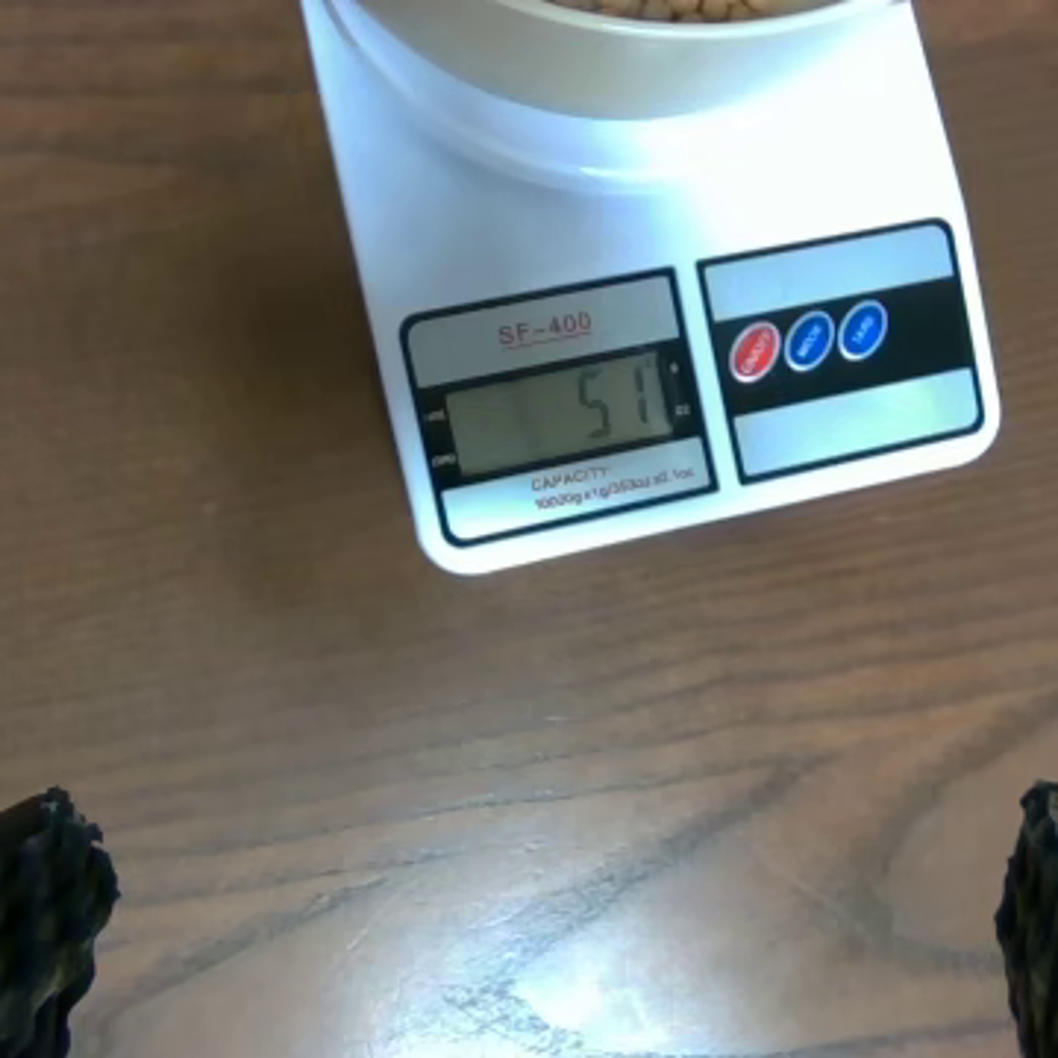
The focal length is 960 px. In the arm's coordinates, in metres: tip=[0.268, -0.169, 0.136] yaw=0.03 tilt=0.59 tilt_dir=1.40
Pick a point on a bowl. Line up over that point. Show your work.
Bowl: at (586, 63)
Spot straight below the gripper: (480, 733)
Error right in the picture ≈ 0.011 m
Error up in the picture ≈ 0.119 m
Picture right, in the arm's axes = (cos(yaw), sin(yaw)) = (cos(0.03), sin(0.03)) = (1.000, 0.030)
Picture up, in the arm's axes = (-sin(yaw), cos(yaw)) = (-0.030, 1.000)
Move = error right × picture right + error up × picture up = 0.011 × (1.000, 0.030) + 0.119 × (-0.030, 1.000) = (0.007, 0.119) m
Goal = tip + move = (0.268, -0.169) + (0.007, 0.119) = (0.275, -0.050) m
Distance to move = √(0.007² + 0.119²) = 0.119 m
Already lined up (within 0.02 m)? 0.119 ≥ 0.02, so no
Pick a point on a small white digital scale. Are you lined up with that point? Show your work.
Small white digital scale: at (677, 310)
Spot straight below the gripper: (480, 733)
Error right in the picture ≈ 0.044 m
Error up in the picture ≈ 0.102 m
Picture right, in the arm's axes = (cos(yaw), sin(yaw)) = (cos(0.03), sin(0.03)) = (1.000, 0.030)
Picture up, in the arm's axes = (-sin(yaw), cos(yaw)) = (-0.030, 1.000)
Move = error right × picture right + error up × picture up = 0.044 × (1.000, 0.030) + 0.102 × (-0.030, 1.000) = (0.041, 0.103) m
Goal = tip + move = (0.268, -0.169) + (0.041, 0.103) = (0.309, -0.066) m
Distance to move = √(0.041² + 0.103²) = 0.111 m
Lined up (within 0.02 m)? 0.111 ≥ 0.02, so no
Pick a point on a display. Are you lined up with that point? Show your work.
Display: at (545, 415)
Spot straight below the gripper: (480, 733)
Error right in the picture ≈ 0.012 m
Error up in the picture ≈ 0.075 m
Picture right, in the arm's axes = (cos(yaw), sin(yaw)) = (cos(0.03), sin(0.03)) = (1.000, 0.030)
Picture up, in the arm's axes = (-sin(yaw), cos(yaw)) = (-0.030, 1.000)
Move = error right × picture right + error up × picture up = 0.012 × (1.000, 0.030) + 0.075 × (-0.030, 1.000) = (0.010, 0.075) m
Goal = tip + move = (0.268, -0.169) + (0.010, 0.075) = (0.278, -0.094) m
Distance to move = √(0.010² + 0.075²) = 0.076 m
Lined up (within 0.02 m)? 0.076 ≥ 0.02, so no
